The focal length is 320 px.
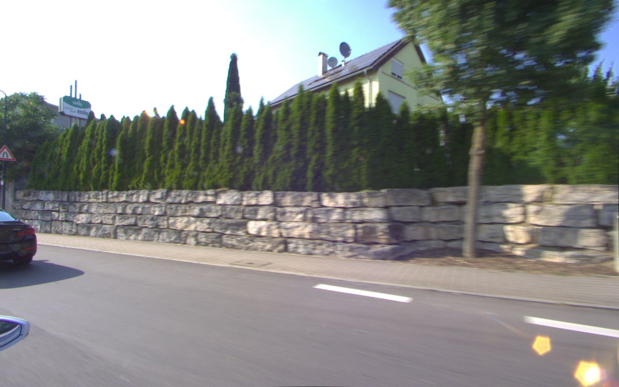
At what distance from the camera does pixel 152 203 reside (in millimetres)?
12108

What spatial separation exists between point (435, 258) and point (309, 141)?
15.9 feet

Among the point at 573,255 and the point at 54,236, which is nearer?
the point at 573,255

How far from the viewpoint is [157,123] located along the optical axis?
12975mm

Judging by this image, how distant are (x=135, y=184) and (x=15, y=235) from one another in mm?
6561

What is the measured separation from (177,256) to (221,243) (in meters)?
1.69

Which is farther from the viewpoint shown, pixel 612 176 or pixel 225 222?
pixel 225 222

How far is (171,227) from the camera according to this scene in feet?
36.8

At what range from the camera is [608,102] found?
736 cm

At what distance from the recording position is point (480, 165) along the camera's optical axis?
7.44 m

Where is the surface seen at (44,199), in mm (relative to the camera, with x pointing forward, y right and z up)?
(15730, -13168, -13)

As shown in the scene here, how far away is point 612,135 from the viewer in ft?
23.8

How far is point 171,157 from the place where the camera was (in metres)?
12.3

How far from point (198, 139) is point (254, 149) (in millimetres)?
2528

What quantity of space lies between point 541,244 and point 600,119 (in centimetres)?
314

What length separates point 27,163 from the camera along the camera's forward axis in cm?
1717

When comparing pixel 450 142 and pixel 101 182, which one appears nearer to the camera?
pixel 450 142

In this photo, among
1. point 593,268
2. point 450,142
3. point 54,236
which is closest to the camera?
point 593,268

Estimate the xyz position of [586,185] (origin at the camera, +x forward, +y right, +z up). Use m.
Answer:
(7.20, 6.29, 0.30)

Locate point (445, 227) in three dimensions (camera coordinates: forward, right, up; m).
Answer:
(8.67, 3.70, -0.75)

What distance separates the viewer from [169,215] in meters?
11.6

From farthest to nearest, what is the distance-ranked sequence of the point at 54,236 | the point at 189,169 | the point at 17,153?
1. the point at 17,153
2. the point at 54,236
3. the point at 189,169

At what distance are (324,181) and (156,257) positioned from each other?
5.03 metres
